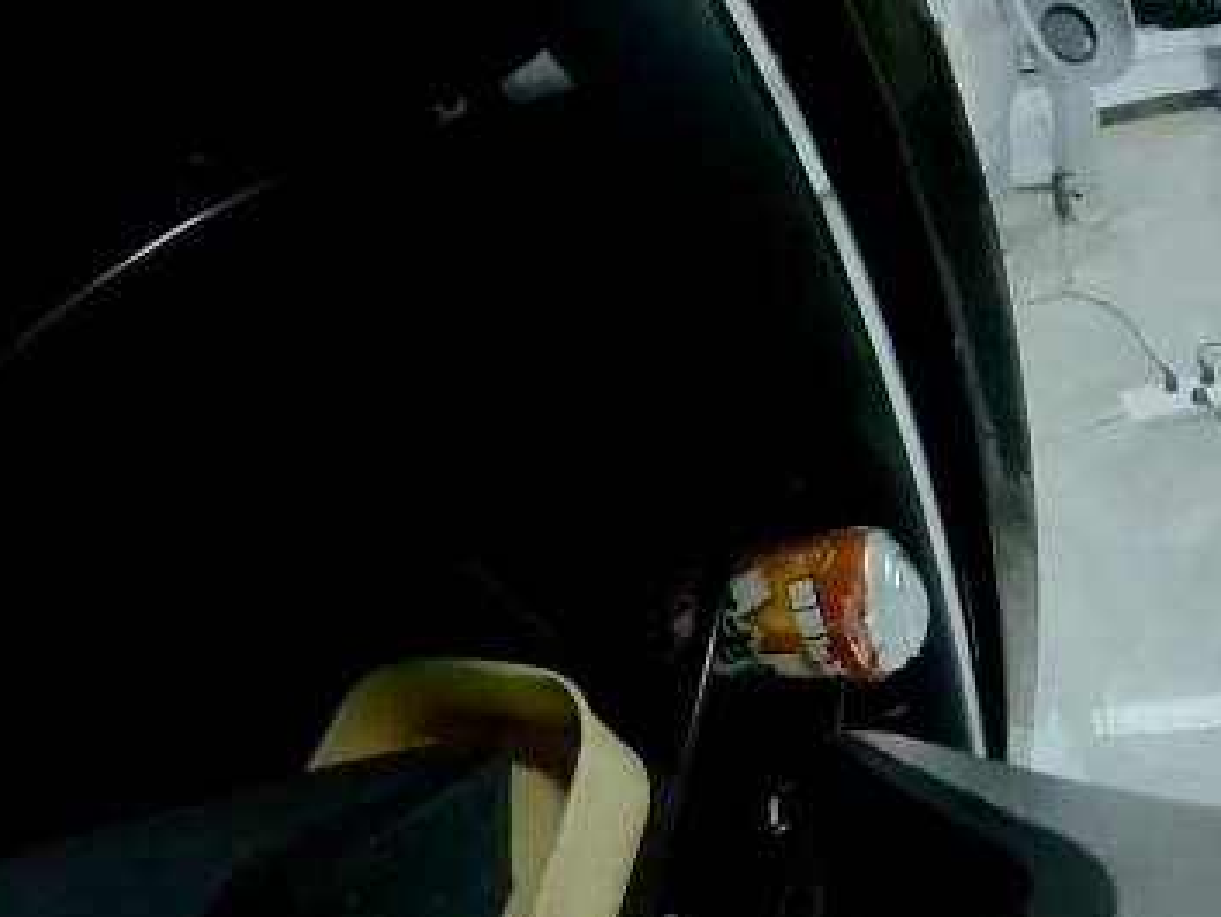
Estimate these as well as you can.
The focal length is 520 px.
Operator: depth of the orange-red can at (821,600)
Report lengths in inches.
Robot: 8 inches
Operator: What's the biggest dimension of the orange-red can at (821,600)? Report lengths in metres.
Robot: 0.08 metres
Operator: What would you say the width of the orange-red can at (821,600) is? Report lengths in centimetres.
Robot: 6 centimetres
